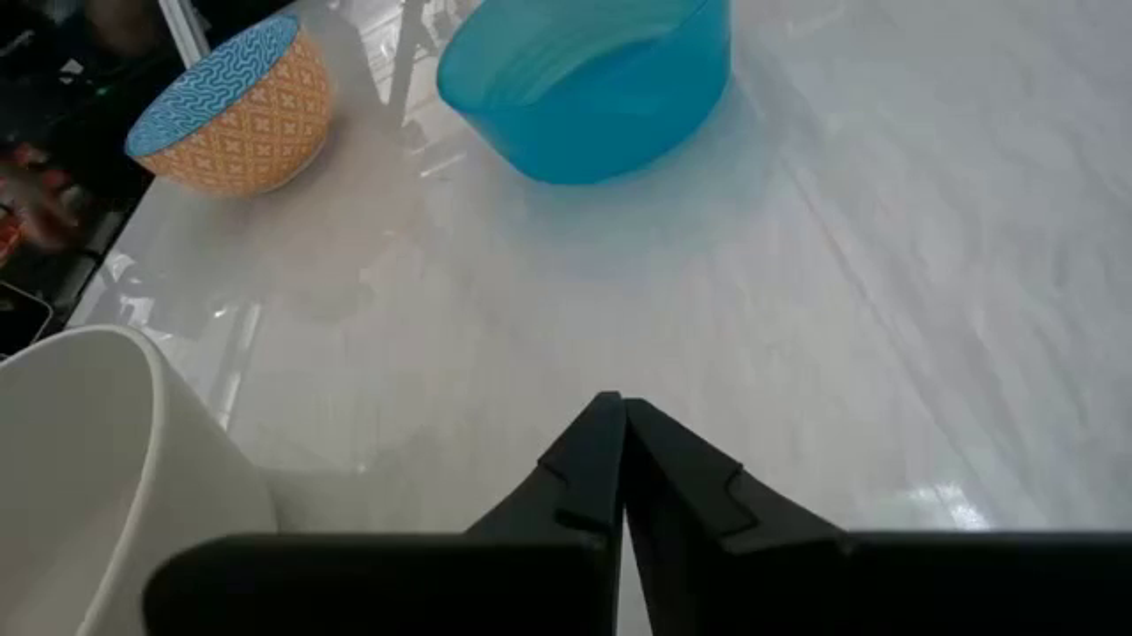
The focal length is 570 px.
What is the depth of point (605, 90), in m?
0.19
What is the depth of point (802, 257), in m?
0.16
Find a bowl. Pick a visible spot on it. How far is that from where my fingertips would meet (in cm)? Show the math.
Where the fingertips would meet: at (622, 417), depth ≈ 10.9 cm
Bowl: at (225, 135), depth ≈ 28.9 cm
Forward = object depth - fingertip depth = 28.9 - 10.9 = 18.0 cm
Right of the fingertips ≈ -18.5 cm
Down from the fingertips ≈ -11.3 cm
Distance = √(forward² + right² + down²) = √(18.0² + (-18.5)² + (-11.3)²) = 28.2 cm
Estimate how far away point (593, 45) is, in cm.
27.6
